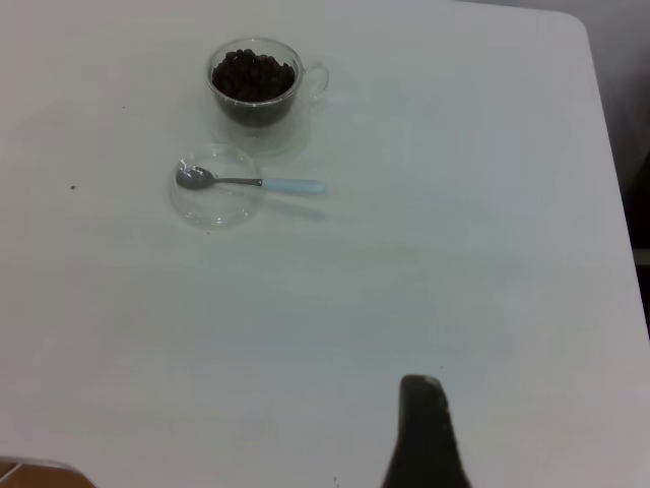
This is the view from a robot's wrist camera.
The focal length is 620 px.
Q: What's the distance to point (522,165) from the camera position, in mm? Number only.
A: 600
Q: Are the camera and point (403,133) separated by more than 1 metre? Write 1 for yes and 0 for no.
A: 0
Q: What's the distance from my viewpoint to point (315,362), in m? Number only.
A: 0.484
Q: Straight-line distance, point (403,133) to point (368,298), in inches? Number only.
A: 7.5
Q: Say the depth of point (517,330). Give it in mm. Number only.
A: 506
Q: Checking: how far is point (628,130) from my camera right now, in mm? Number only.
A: 925
